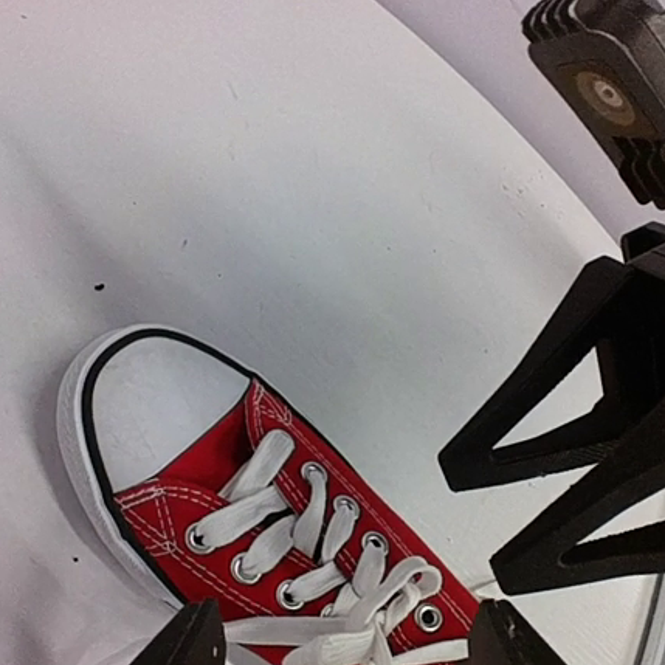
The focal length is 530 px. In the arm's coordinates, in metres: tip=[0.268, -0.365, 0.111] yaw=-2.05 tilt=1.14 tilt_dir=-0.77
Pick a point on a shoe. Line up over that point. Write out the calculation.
Shoe: pixel (214, 490)
Going straight down, the gripper lands at: (244, 637)
Gap right in the image: about -0.012 m
Gap up in the image: about 0.047 m
Image right, in the arm's axes = (cos(yaw), sin(yaw)) = (cos(-2.05), sin(-2.05)) = (-0.461, -0.887)
Image up, in the arm's axes = (-sin(yaw), cos(yaw)) = (0.887, -0.461)
Move = gap right * image right + gap up * image up = -0.012 * (-0.461, -0.887) + 0.047 * (0.887, -0.461) = (0.047, -0.011) m
Target = tip + move = (0.268, -0.365) + (0.047, -0.011) = (0.315, -0.376) m
Distance to move = sqrt(0.047^2 + (-0.011)^2) = 0.048 m
Lined up already (within 0.02 m)? 0.048 >= 0.02, so no
